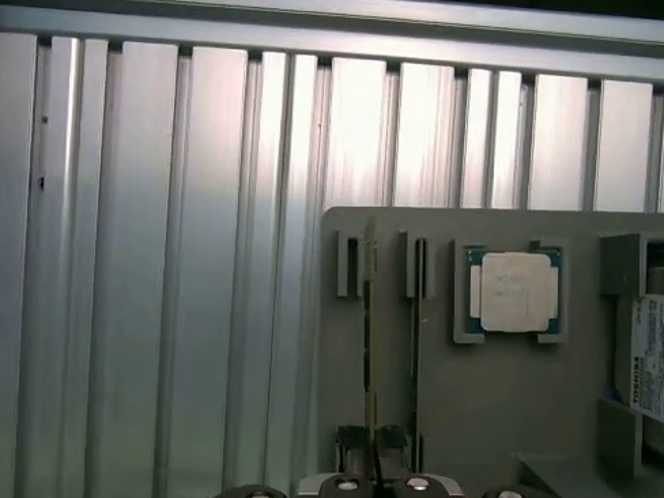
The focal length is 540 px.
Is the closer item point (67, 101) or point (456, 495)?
point (456, 495)

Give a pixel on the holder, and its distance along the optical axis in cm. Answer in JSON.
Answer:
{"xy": [468, 395], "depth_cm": 29.7}

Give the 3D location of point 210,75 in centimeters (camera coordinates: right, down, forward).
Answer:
(-6.9, -9.9, 31.2)

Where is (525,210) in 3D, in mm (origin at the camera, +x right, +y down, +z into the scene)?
(111, -22, 305)

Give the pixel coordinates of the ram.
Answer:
(370, 353)

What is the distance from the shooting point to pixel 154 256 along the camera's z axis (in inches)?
12.07

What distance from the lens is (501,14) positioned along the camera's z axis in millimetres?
316

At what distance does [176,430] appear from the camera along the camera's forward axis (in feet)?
0.99

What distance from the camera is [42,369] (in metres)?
0.30

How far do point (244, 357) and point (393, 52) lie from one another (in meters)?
0.20

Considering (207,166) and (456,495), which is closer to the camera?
(456,495)

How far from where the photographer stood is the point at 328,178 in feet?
1.02

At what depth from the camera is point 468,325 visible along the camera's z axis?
289 mm

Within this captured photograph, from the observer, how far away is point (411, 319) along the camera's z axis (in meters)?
0.30

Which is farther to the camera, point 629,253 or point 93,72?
point 93,72

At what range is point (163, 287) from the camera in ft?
1.00

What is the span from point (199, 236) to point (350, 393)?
0.12 meters

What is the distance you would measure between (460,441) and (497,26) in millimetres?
240

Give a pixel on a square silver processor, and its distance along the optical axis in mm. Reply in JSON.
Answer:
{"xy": [516, 291], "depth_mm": 288}

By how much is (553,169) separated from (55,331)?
0.30 m
